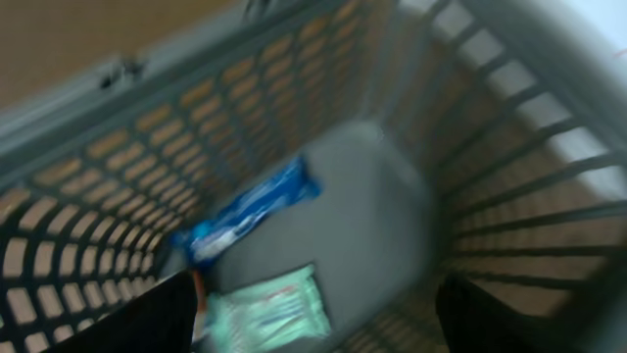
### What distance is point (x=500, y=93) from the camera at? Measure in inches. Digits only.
11.0

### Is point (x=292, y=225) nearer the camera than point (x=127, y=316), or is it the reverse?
point (x=127, y=316)

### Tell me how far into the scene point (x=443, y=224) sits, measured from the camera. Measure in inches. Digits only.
16.8

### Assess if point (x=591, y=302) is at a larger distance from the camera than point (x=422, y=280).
Nope.

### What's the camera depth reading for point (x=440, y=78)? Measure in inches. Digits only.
12.8

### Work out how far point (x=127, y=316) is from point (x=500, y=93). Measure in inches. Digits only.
12.2

